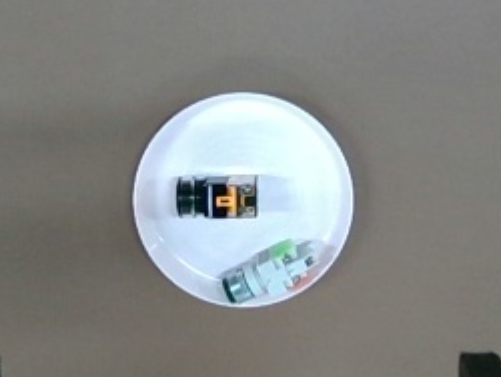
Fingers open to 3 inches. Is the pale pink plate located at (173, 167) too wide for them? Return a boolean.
true

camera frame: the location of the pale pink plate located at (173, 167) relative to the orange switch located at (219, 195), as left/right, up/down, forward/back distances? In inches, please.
left 1.6 inches, up 0.8 inches, forward 0.7 inches

